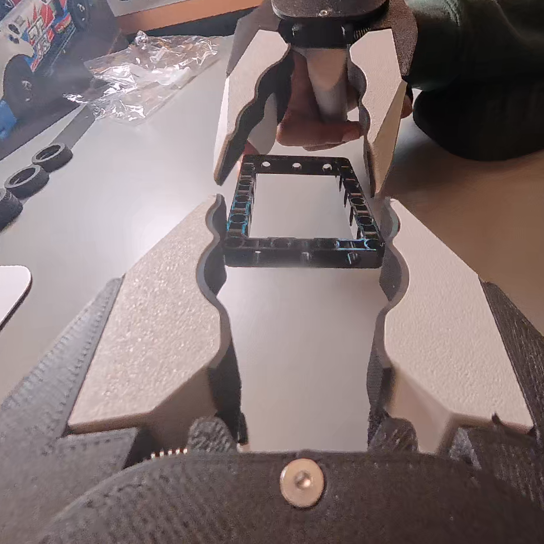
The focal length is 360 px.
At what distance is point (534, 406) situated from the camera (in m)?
0.063

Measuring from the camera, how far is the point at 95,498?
0.179 feet

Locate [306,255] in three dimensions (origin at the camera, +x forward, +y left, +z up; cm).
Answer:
(12.2, -1.3, 0.7)

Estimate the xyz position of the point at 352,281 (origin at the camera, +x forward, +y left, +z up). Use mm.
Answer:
(241, -56, -4)

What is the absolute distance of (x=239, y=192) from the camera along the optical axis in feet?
0.508

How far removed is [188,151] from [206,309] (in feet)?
1.174

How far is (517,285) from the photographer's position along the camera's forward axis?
0.670ft

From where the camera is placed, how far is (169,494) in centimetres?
5.4

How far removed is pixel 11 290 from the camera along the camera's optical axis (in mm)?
331

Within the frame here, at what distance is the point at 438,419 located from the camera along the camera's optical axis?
0.210 feet

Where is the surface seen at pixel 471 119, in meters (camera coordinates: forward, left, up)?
(0.275, -0.168, 0.128)

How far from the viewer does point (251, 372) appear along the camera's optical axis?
0.225 meters

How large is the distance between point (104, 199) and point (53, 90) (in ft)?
0.946

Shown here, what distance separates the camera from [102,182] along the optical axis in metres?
0.411
